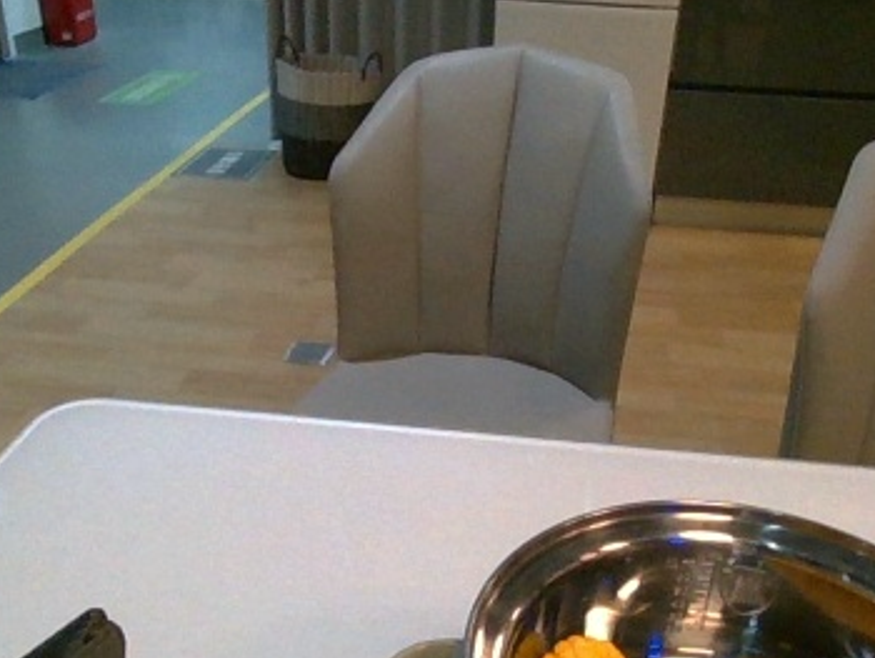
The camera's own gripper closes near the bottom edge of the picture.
sensor-to-pot at x=796, y=654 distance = 48 cm
